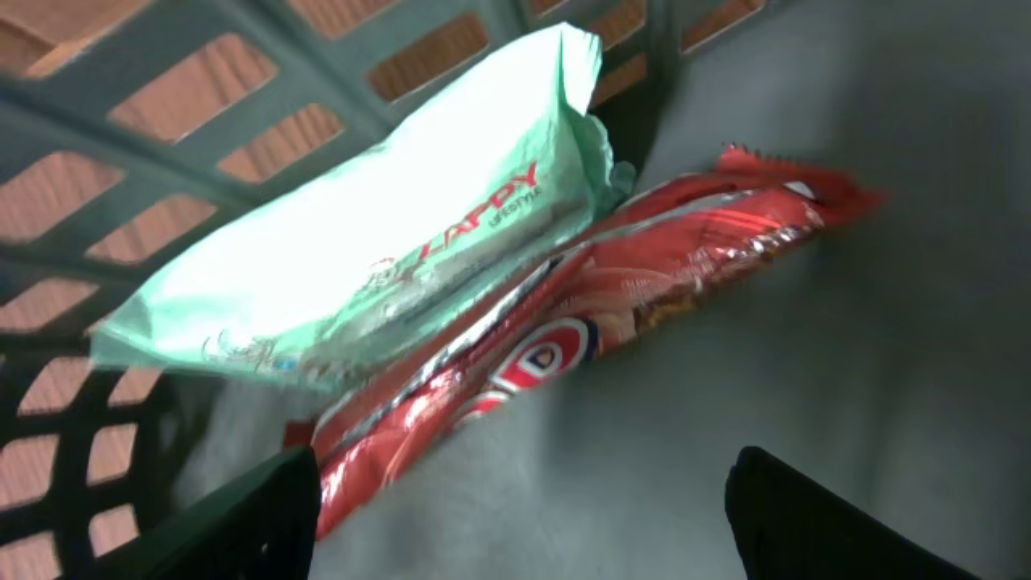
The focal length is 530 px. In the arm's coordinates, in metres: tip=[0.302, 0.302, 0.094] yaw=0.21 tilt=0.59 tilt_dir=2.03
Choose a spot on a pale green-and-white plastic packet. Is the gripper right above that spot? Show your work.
Pale green-and-white plastic packet: pixel (319, 287)
Where the gripper would land: (552, 422)
Offset right in the picture ≈ -0.044 m
Offset up in the picture ≈ 0.035 m
Picture right, in the arm's axes = (cos(yaw), sin(yaw)) = (cos(0.21), sin(0.21)) = (0.978, 0.208)
Picture up, in the arm's axes = (-sin(yaw), cos(yaw)) = (-0.208, 0.978)
Move = offset right × picture right + offset up × picture up = -0.044 × (0.978, 0.208) + 0.035 × (-0.208, 0.978) = (-0.050, 0.025) m
New position = tip + move = (0.302, 0.302) + (-0.050, 0.025) = (0.252, 0.327) m
Distance to move = √((-0.050)² + 0.025²) = 0.056 m
Lined up (within 0.02 m)? 0.056 ≥ 0.02, so no
